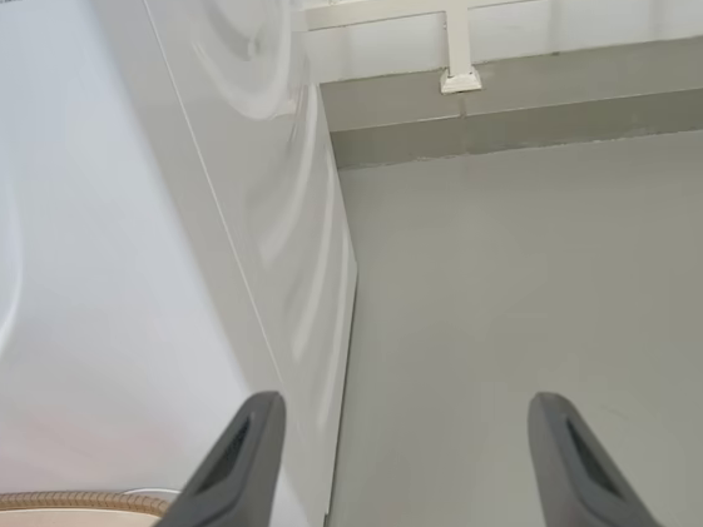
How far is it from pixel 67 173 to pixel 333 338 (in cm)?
39.4

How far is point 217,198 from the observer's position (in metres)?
0.370

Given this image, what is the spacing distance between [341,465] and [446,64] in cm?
92.4

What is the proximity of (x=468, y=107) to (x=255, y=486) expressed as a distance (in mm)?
1135

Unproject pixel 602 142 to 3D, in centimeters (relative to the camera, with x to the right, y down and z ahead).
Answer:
(43.8, -21.1, 110.4)

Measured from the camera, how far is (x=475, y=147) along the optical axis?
1141mm

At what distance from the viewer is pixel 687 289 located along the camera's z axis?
74.2 centimetres

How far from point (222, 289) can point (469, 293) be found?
505mm

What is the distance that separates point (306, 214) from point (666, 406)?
410mm

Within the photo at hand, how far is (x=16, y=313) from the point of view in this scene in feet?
1.194

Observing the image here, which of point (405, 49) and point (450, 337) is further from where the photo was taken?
point (405, 49)

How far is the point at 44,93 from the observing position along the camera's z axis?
0.289 metres

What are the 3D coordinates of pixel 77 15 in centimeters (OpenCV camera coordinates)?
(-11.1, -9.9, 27.0)

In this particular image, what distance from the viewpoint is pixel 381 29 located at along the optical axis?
1277 millimetres

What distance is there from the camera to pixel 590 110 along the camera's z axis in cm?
108.2

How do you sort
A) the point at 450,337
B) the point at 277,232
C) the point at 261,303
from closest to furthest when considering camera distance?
the point at 261,303 < the point at 277,232 < the point at 450,337

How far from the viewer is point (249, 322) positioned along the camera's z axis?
403 mm

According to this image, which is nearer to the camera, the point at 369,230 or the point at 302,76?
the point at 302,76

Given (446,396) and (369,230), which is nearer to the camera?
(446,396)

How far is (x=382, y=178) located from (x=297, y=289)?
63.3cm

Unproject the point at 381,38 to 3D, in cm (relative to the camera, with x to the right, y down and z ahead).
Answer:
(5.8, -43.7, 129.1)

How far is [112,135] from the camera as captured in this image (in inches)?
11.72

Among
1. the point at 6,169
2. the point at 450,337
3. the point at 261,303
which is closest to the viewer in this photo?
the point at 6,169
